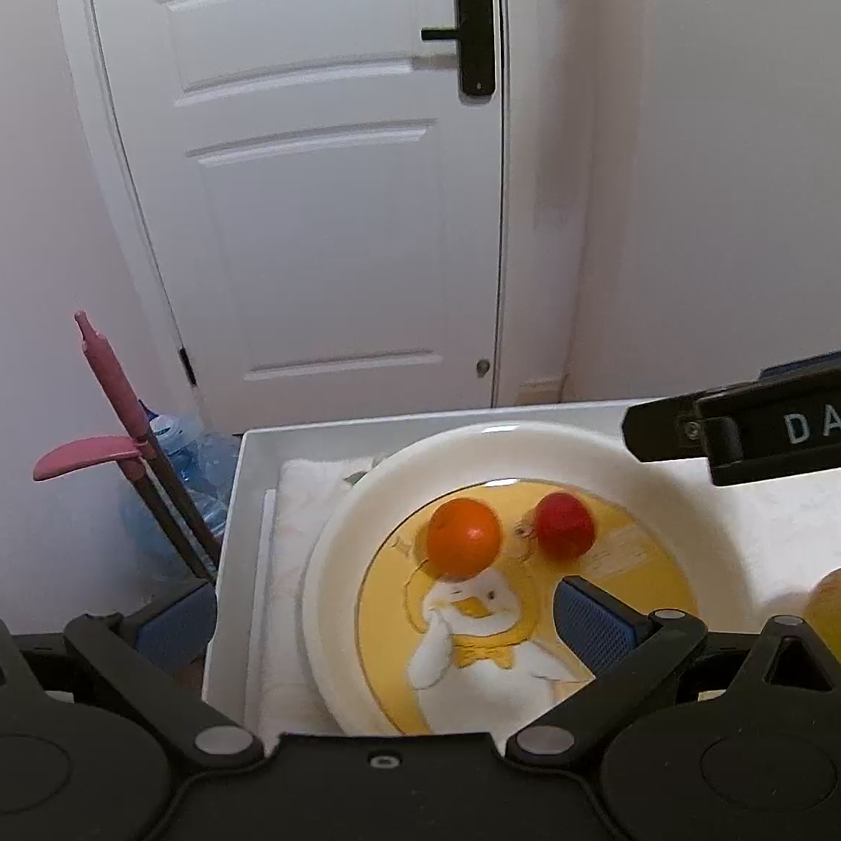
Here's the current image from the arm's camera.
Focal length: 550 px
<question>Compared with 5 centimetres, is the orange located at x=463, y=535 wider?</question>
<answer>No.</answer>
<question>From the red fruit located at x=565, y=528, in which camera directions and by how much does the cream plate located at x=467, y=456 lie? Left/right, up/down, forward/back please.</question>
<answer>4.2 centimetres left, 3.4 centimetres up and 3.8 centimetres forward.</answer>
